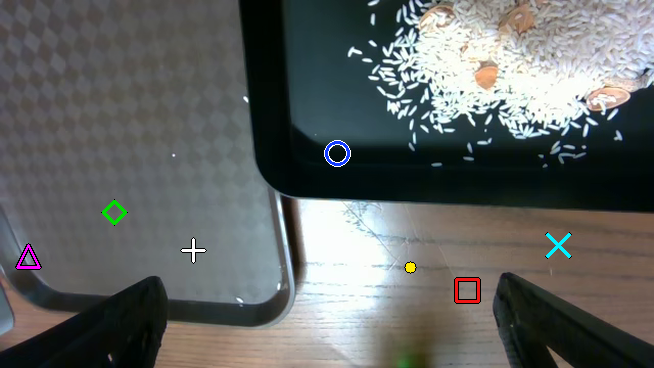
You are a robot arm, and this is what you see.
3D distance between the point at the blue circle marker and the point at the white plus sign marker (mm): 150
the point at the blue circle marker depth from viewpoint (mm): 225
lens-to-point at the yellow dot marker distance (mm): 243
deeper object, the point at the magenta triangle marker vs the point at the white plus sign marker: point at the magenta triangle marker
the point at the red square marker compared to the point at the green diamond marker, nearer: point at the red square marker
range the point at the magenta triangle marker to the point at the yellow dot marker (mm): 361
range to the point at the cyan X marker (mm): 216
